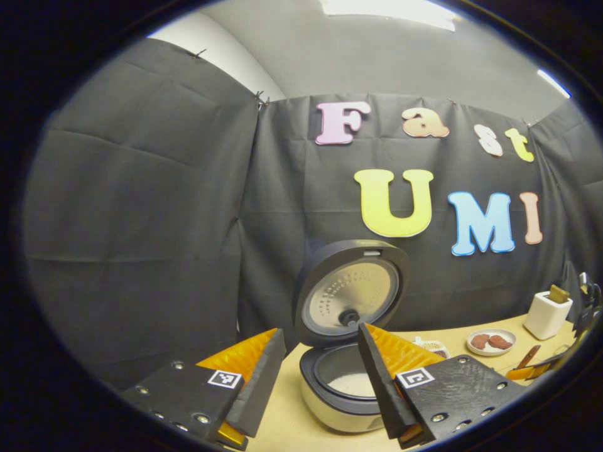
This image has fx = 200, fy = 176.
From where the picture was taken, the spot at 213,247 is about 753 millimeters away.
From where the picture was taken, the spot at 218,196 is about 806 millimeters away.
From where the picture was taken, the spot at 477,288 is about 586 millimeters away.
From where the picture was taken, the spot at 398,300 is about 365 millimeters away.
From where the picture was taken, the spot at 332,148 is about 872 millimeters away.
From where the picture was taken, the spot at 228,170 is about 853 millimeters away.
